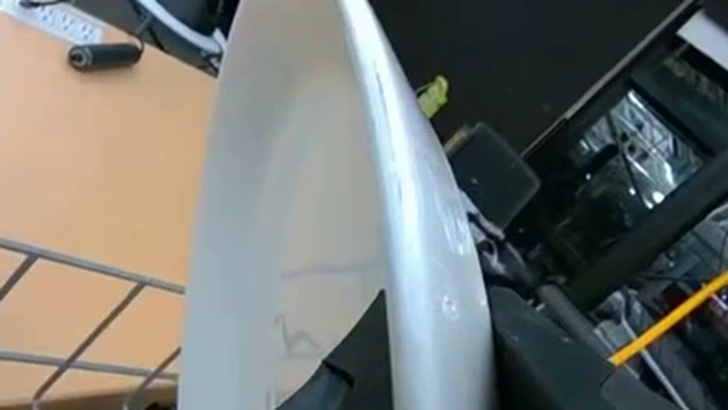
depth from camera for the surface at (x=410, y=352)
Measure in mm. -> ~74 millimeters.
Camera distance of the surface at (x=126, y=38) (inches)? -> ~41.3 inches.
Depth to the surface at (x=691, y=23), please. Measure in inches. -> ~115.9 inches.
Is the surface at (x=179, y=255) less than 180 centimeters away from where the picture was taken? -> Yes.
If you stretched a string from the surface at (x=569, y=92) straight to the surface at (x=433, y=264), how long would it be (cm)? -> ~329.6 centimeters.
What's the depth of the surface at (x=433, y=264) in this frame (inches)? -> ~3.3 inches.
